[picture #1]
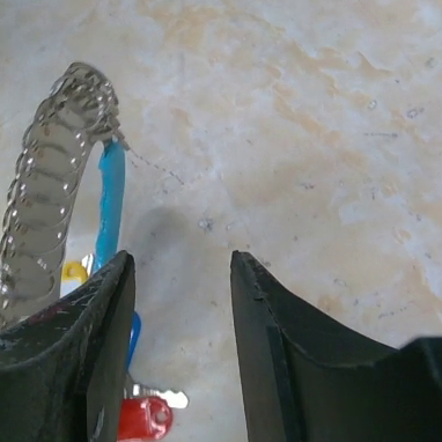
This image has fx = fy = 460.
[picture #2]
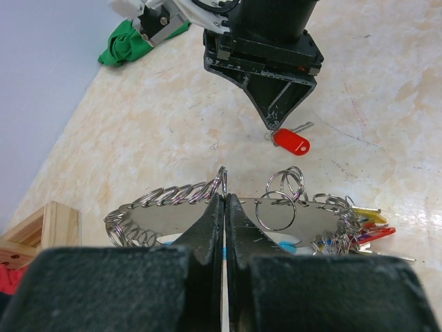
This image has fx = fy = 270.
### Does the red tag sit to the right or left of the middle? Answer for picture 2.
Right

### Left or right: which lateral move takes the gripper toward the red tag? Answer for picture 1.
Left

